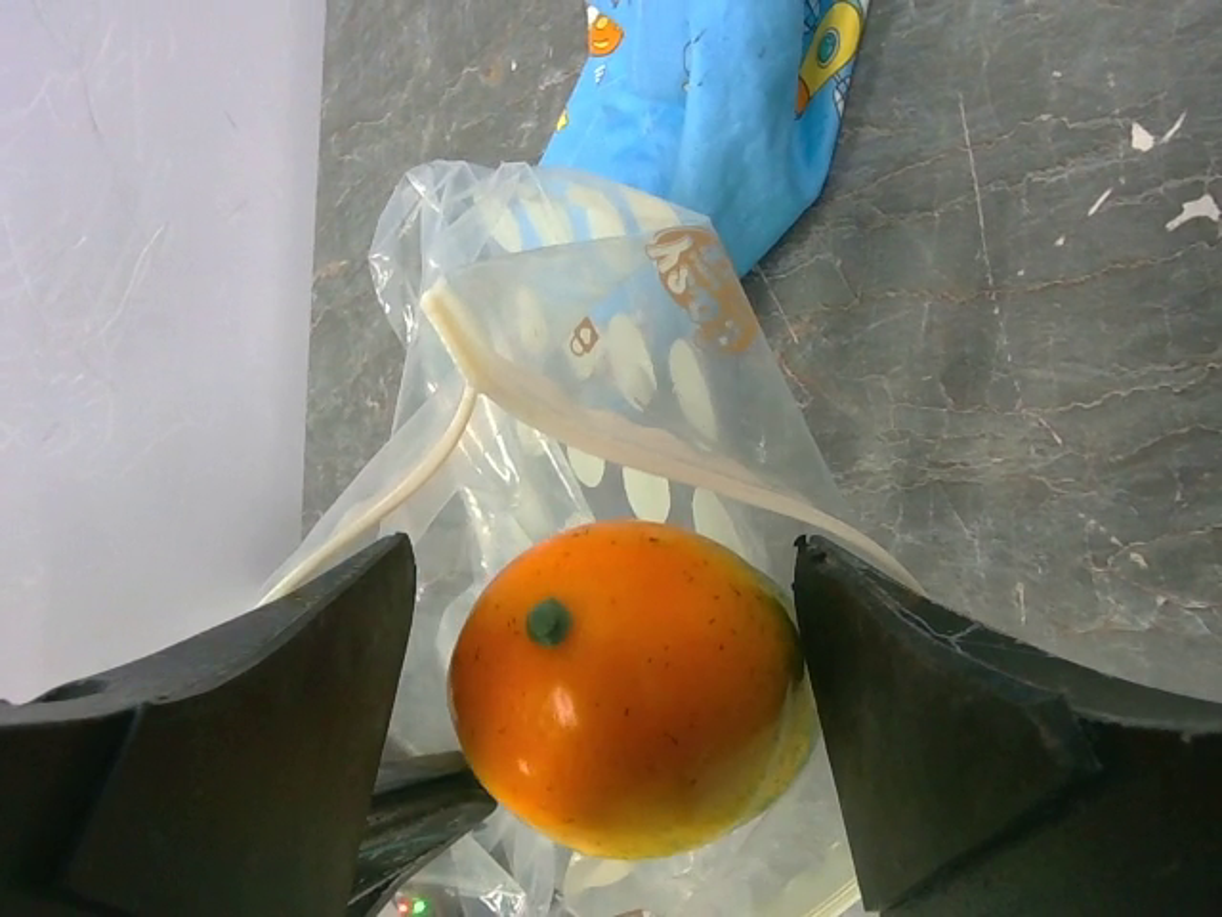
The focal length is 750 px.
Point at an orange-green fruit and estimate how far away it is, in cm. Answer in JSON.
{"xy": [621, 688], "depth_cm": 11.6}
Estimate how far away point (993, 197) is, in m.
0.224
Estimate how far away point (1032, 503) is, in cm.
22.0
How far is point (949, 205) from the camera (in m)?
0.234
